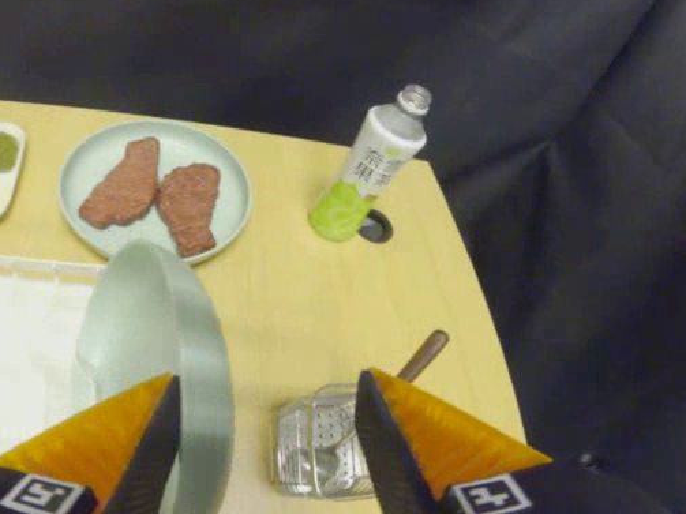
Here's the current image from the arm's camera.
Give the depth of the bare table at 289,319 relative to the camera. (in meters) The camera is 0.416 meters from the bare table at 289,319.
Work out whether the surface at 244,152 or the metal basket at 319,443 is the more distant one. The surface at 244,152 is more distant.
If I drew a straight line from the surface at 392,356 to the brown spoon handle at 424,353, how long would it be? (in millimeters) Around 164 millimeters, point to point.
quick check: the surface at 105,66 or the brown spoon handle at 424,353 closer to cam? It looks like the brown spoon handle at 424,353 is nearer.
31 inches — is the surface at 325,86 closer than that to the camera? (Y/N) Y
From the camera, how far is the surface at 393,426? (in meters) That's 0.121 meters.
